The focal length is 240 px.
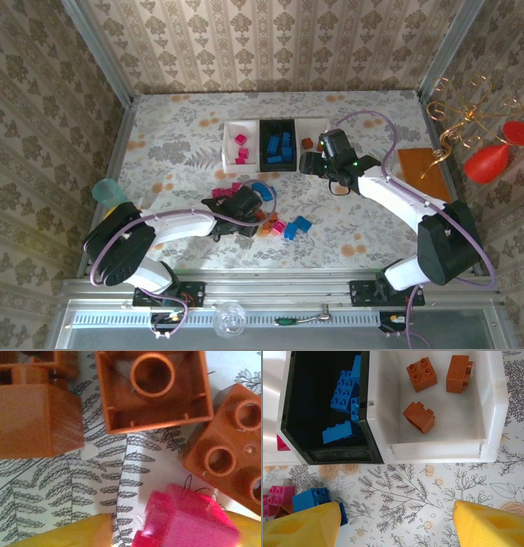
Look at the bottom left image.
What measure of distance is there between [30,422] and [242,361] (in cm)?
7.7

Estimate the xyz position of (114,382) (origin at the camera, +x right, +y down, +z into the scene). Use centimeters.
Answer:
(-0.6, -2.5, 9.2)

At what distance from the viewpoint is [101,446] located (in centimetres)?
9.6

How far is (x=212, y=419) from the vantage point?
6.8 centimetres

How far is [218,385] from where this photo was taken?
0.089m

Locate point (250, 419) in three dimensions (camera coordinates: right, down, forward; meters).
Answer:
(0.037, -0.009, 0.071)

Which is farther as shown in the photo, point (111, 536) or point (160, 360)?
point (111, 536)

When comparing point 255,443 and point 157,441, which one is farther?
point 157,441

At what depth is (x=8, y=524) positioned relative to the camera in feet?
0.336

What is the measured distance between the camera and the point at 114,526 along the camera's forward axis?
0.324 ft

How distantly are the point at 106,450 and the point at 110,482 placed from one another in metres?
0.013

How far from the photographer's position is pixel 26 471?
100 mm

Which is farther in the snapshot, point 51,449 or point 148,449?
point 148,449

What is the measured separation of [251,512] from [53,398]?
8.3cm

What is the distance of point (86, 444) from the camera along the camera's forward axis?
9.6cm

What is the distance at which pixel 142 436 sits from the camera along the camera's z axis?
0.094 m

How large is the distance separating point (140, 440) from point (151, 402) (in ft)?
0.051

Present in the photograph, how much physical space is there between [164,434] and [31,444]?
48 mm

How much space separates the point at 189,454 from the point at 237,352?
47 mm

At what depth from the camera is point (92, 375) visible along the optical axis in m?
0.094

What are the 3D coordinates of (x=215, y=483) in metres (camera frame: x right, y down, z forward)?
(0.026, 0.011, 0.073)
